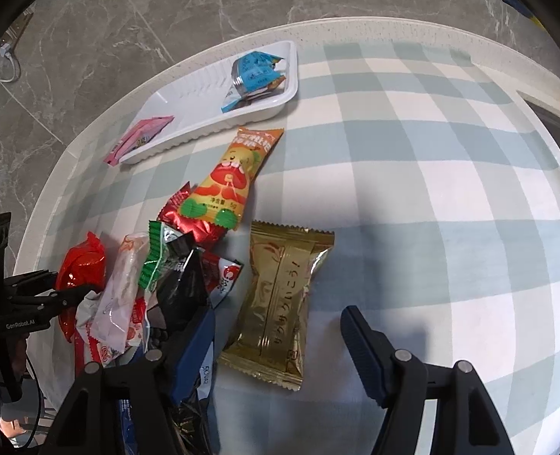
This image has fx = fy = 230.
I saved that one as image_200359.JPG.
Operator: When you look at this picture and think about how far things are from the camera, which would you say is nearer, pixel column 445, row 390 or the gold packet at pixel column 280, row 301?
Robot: Pixel column 445, row 390.
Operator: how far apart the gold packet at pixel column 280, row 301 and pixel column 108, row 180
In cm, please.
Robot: 34.5 centimeters.
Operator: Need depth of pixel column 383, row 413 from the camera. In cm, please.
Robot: 8.7 centimeters.
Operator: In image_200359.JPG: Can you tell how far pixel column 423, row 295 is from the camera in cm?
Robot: 11.2 centimeters.
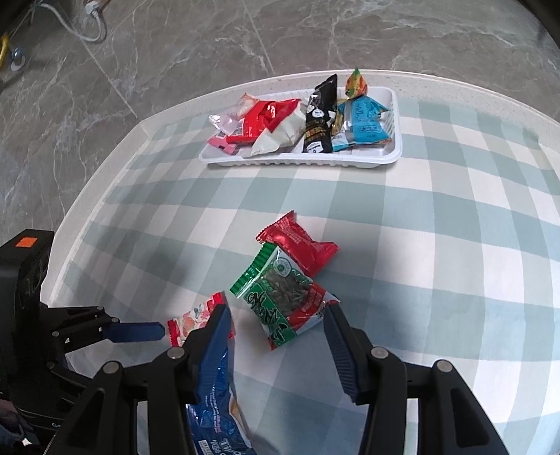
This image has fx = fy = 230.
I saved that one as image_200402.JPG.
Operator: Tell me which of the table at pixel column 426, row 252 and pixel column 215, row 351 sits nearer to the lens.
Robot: Pixel column 215, row 351.
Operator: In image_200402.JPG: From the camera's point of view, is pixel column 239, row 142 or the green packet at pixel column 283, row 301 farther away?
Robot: Pixel column 239, row 142.
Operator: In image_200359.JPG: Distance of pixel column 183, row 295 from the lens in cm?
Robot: 10.9 centimeters.
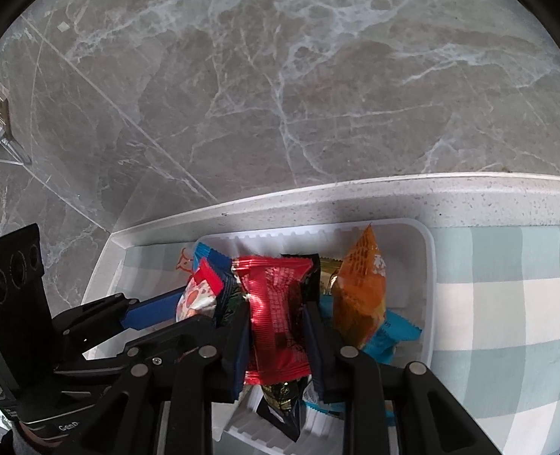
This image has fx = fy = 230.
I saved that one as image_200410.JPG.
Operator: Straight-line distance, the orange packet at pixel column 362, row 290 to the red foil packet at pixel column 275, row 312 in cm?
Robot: 5.1 centimeters.
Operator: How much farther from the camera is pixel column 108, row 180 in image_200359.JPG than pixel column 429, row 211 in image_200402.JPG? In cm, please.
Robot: 9.6 centimeters.
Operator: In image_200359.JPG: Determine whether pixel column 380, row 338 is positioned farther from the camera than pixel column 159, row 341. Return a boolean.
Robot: False
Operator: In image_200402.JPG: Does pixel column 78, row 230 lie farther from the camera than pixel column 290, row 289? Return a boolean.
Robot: True
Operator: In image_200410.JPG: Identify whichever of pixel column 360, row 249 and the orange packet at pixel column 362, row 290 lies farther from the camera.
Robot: Pixel column 360, row 249.
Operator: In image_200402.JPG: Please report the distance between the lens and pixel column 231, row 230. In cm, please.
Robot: 25.9 centimeters.
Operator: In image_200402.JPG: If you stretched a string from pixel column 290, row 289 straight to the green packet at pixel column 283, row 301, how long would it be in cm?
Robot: 1.2 centimeters.
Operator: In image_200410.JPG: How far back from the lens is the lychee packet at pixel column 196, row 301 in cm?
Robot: 13.0 centimeters.
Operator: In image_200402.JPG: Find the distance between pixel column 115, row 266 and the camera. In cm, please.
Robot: 29.8 centimeters.
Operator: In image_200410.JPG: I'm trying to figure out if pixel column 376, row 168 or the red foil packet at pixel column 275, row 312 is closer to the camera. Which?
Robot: The red foil packet at pixel column 275, row 312.
